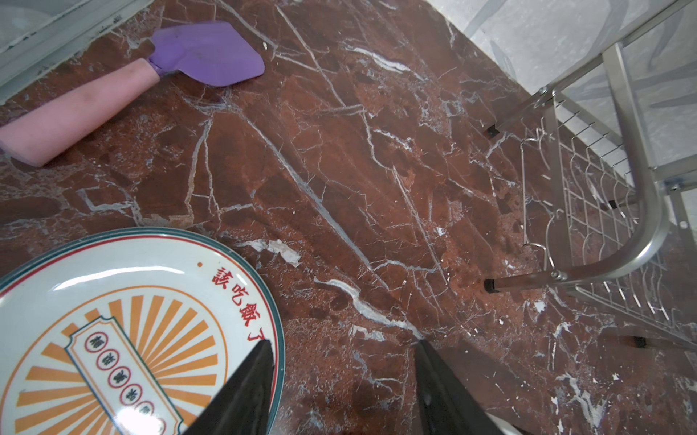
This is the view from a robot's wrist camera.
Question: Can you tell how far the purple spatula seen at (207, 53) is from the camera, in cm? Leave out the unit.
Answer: 22.1

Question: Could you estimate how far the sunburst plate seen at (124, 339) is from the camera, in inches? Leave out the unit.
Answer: 6.3

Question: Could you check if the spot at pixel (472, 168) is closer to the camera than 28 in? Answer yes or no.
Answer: Yes

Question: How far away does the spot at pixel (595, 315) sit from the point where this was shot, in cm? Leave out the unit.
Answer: 36.1

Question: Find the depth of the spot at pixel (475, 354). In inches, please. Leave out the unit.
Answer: 10.5

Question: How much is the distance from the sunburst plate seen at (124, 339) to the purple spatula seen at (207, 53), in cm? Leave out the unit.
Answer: 22.4

